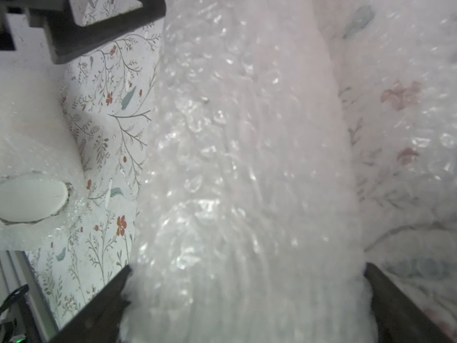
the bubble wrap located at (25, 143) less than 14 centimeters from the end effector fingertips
No
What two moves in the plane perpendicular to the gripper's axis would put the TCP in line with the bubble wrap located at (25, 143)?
Left: 24.9 centimeters / down: 3.2 centimeters
